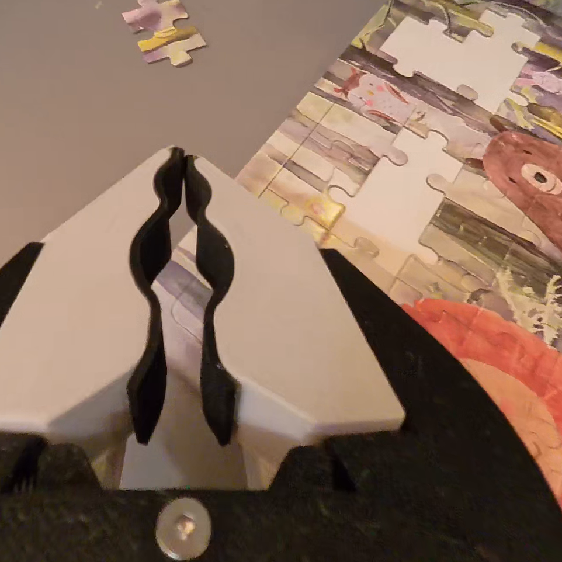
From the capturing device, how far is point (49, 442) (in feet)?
0.205

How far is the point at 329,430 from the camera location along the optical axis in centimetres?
7.1

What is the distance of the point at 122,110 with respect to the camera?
0.192m

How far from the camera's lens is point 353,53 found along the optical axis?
0.232 meters

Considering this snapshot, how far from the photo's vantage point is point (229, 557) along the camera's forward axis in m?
0.053

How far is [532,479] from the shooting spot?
7.1cm
